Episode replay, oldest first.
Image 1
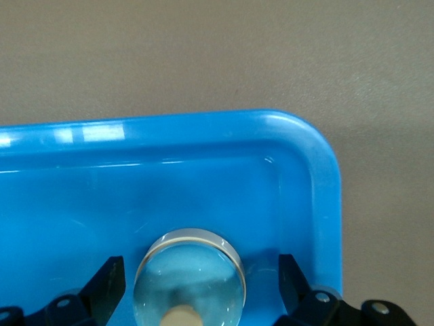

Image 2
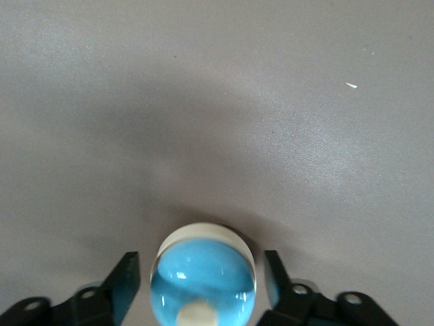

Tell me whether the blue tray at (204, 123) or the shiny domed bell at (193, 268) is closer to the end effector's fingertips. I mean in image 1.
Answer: the shiny domed bell
